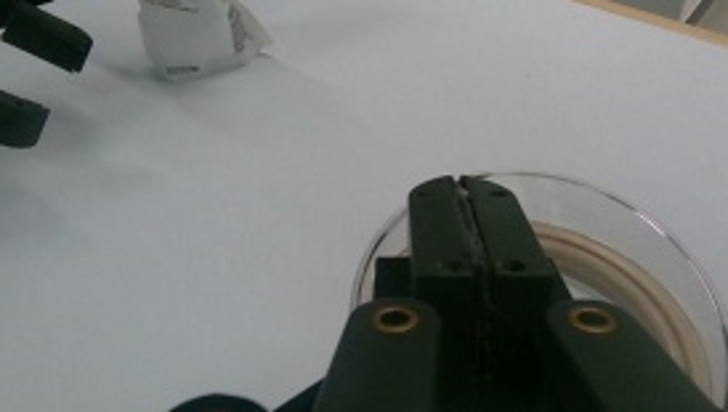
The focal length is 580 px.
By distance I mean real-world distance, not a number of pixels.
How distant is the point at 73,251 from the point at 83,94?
0.454 ft

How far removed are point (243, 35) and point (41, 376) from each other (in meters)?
0.235

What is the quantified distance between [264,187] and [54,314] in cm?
10.9

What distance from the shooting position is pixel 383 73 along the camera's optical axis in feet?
1.266

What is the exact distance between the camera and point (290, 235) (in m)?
0.280

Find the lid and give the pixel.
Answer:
(628, 232)

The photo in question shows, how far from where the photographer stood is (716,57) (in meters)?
0.389

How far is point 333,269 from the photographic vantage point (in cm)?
26.4

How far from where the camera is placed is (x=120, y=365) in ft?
0.769

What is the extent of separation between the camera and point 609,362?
6.1 cm

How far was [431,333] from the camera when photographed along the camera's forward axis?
69 mm

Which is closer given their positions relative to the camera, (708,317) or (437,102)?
(708,317)

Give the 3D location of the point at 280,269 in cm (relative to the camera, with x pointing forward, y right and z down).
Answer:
(26.5, -3.7, 2.9)

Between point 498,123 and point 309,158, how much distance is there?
114 millimetres

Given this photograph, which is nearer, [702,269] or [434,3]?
[702,269]

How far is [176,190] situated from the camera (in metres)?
0.307

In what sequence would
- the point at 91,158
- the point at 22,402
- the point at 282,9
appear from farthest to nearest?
1. the point at 282,9
2. the point at 91,158
3. the point at 22,402

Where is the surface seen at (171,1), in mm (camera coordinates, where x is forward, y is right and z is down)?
(343, -112, -120)
